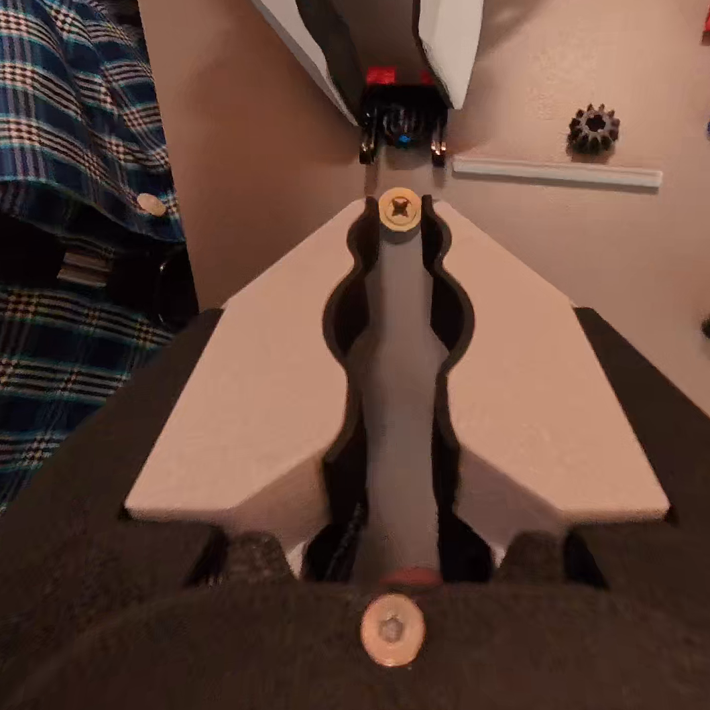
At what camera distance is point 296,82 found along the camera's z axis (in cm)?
16.5

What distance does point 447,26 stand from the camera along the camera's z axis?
0.117 m

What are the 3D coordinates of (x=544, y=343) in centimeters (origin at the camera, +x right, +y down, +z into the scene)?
(3.1, -0.3, 8.6)

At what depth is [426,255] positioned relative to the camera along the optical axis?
12.6 centimetres

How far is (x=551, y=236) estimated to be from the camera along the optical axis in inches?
5.52

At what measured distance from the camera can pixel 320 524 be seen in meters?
0.081

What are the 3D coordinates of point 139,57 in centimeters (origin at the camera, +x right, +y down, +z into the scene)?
(-8.9, -12.5, 21.4)

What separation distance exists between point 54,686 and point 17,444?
0.446 feet

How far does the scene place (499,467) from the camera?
2.78 inches

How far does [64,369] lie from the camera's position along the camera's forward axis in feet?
0.578

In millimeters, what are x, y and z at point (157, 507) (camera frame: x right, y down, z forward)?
(-22, 17, 70)

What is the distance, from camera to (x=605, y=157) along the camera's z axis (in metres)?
0.136

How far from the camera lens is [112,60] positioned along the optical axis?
202 mm
